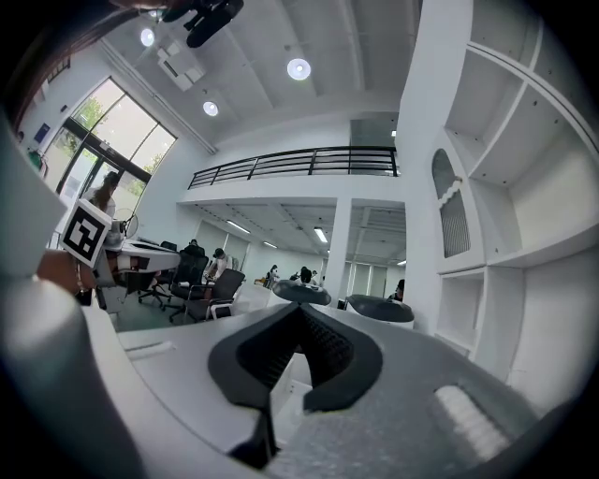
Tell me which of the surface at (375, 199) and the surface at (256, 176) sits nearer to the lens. the surface at (375, 199)
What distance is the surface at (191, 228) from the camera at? 444 centimeters
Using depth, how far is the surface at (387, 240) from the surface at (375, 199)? 243 centimeters
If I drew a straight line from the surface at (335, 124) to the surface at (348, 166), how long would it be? 166 centimeters
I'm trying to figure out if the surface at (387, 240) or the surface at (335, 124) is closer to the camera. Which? the surface at (335, 124)
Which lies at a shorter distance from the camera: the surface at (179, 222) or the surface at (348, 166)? the surface at (348, 166)
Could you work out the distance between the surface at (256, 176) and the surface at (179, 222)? 344 centimeters
